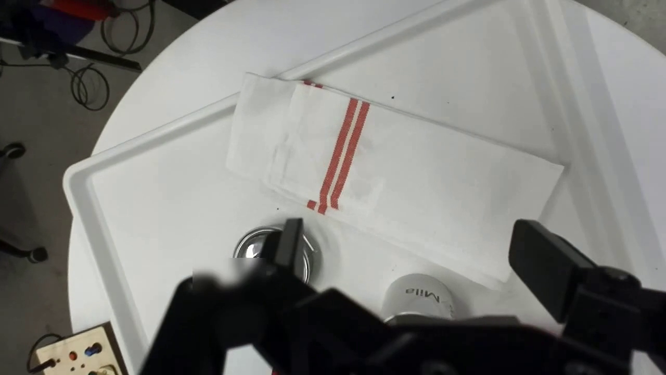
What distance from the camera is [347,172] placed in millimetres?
460

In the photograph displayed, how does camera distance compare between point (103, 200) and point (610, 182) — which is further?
point (103, 200)

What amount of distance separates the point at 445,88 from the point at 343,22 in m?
0.145

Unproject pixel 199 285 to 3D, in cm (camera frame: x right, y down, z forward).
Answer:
(-3.8, 2.7, 10.6)

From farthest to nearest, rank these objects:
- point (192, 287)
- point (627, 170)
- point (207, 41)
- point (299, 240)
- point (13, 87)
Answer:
point (13, 87) > point (207, 41) > point (627, 170) > point (299, 240) > point (192, 287)

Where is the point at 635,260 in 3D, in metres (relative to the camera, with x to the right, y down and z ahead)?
(0.307, 0.073, 0.392)

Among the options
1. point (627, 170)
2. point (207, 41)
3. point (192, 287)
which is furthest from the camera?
point (207, 41)

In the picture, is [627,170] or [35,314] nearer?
[627,170]

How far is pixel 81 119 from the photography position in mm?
1567

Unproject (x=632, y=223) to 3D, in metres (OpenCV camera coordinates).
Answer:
(0.303, 0.034, 0.391)

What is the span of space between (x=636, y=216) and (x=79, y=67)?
1840 mm

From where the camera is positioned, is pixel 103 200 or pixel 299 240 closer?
pixel 299 240

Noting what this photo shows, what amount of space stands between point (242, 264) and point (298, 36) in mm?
292

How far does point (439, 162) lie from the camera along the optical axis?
432 millimetres

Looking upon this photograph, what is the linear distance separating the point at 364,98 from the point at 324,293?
38.1cm

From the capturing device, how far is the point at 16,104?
1643 mm

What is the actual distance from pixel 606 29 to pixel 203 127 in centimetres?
47.4

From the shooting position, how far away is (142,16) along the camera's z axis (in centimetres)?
144.6

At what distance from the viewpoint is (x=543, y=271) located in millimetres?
136

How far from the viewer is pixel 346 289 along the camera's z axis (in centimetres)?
48.3

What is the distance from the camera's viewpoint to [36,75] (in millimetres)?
1599

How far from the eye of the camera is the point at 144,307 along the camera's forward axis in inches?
22.74

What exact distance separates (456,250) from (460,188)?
71 millimetres
